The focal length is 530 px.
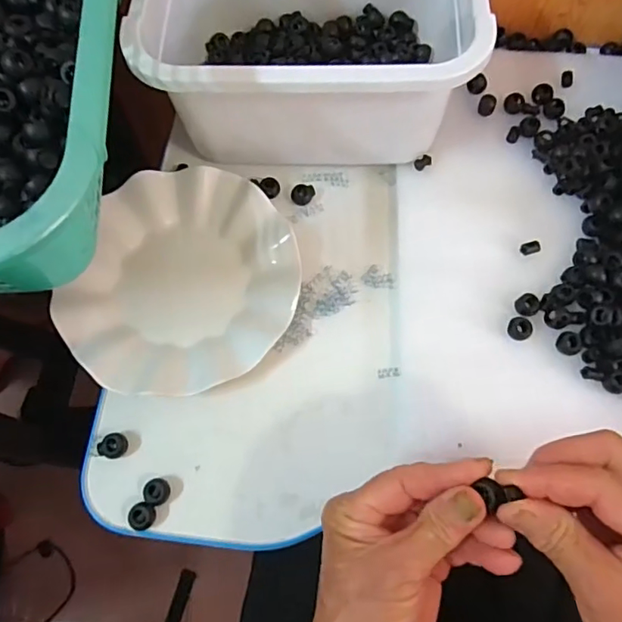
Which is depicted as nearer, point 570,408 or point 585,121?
point 570,408

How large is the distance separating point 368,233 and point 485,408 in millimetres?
167

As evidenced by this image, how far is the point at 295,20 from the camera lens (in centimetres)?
47.8

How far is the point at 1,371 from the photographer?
49.7 centimetres

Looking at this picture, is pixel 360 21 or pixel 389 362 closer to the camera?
pixel 389 362

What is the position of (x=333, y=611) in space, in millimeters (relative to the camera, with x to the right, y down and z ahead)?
(11, 152, 266)

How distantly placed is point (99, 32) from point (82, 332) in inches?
8.39

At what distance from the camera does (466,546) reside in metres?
0.28

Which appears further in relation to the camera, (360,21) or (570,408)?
(360,21)

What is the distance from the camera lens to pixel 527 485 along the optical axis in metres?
0.26

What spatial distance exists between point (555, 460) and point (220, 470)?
0.22m

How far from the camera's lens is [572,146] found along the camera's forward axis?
447 millimetres

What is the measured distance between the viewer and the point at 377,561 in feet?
0.88

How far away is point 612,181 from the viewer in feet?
1.39

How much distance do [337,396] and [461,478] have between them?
133mm

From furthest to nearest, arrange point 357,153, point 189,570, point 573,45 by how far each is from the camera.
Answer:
point 189,570 > point 573,45 > point 357,153

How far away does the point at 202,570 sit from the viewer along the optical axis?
3.045 feet

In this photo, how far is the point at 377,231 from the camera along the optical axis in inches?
17.33

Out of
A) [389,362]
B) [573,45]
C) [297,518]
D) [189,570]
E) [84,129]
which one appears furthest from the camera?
[189,570]

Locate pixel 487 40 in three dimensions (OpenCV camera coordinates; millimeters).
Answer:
(117, -180, 349)

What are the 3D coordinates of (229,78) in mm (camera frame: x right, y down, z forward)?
(-52, -150, 339)

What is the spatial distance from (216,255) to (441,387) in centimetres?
20.8

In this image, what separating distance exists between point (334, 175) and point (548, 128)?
194 mm
